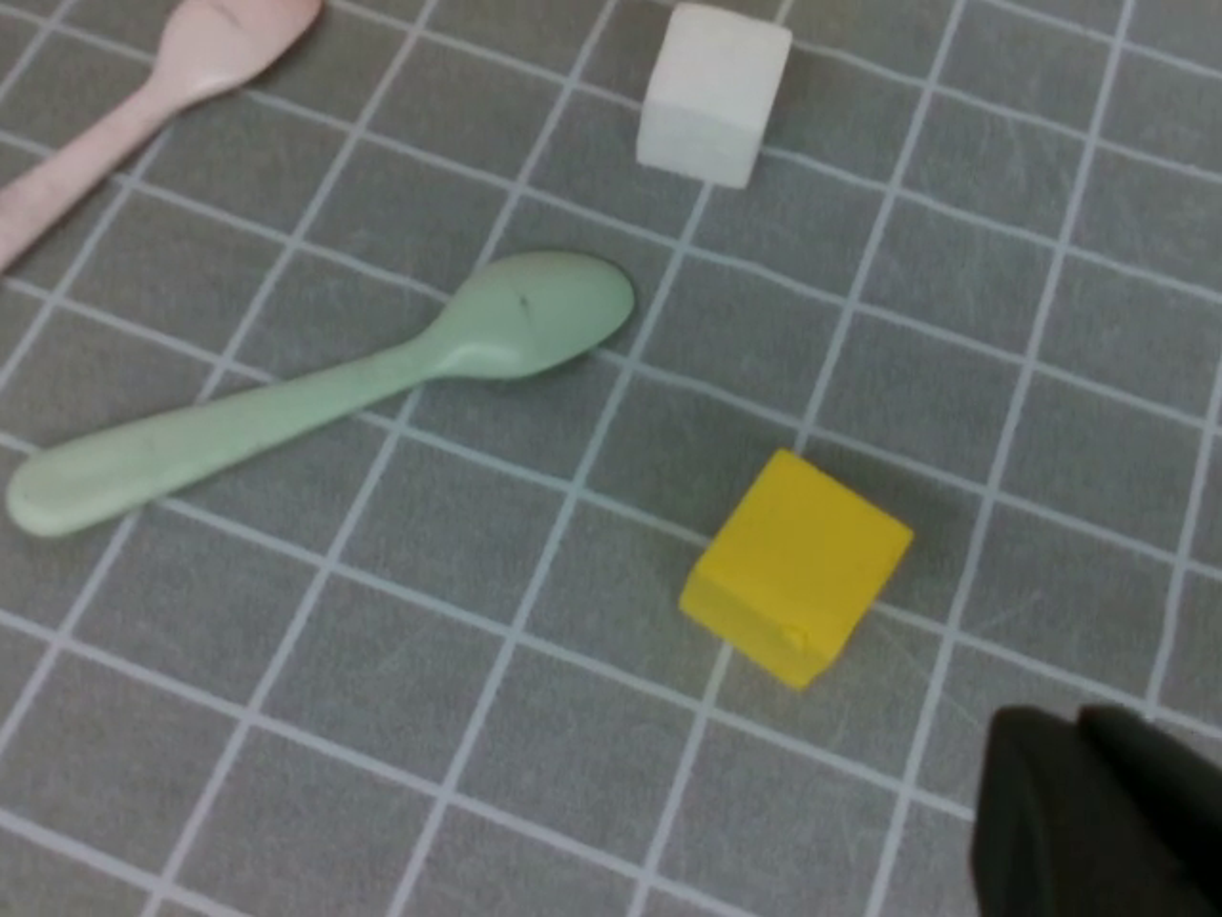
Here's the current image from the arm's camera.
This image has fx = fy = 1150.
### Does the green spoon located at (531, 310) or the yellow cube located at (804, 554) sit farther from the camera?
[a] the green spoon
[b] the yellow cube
[a]

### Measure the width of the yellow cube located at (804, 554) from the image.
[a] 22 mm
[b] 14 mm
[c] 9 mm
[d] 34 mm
[d]

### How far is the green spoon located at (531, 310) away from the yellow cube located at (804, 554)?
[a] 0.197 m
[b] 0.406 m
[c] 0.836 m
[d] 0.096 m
[d]

